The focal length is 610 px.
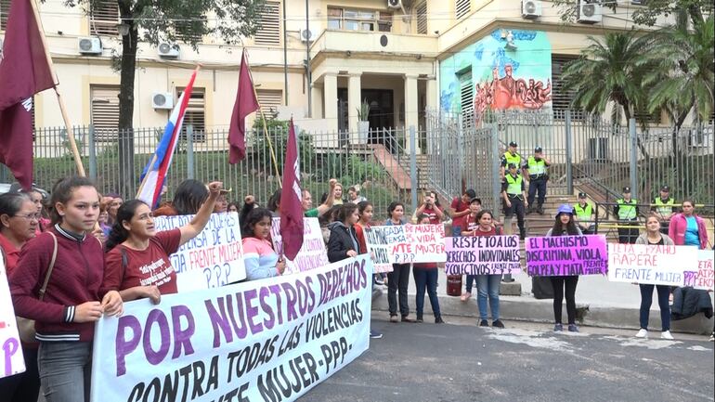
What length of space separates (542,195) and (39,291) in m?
13.6

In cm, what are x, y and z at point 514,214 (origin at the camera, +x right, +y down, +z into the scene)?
(372, 33, 1434)

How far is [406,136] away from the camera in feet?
44.3

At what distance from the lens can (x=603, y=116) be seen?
21.8m

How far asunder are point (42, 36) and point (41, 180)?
33.5ft

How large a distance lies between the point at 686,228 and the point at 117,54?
21.7 m

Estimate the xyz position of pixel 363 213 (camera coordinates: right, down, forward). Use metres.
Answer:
(0.08, 0.16, 7.90)

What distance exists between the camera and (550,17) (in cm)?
2278

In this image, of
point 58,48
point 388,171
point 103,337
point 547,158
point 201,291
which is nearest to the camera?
point 103,337

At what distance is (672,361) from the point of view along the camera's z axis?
20.6ft

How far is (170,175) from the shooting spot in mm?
13492

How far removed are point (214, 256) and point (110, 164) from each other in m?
8.45

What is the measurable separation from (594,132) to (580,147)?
54 cm

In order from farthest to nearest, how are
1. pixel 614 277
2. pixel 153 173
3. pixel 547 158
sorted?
pixel 547 158 > pixel 614 277 > pixel 153 173

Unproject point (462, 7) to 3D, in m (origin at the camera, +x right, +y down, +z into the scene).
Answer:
(4.30, -7.88, 24.78)

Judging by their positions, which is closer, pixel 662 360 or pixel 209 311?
pixel 209 311

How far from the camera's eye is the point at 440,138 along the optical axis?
1398 cm

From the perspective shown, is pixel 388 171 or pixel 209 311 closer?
pixel 209 311

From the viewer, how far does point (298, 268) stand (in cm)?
697

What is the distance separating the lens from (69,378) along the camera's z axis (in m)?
3.19

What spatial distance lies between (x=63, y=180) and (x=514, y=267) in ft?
20.4

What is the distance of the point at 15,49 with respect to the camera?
463cm

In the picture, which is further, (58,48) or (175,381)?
(58,48)
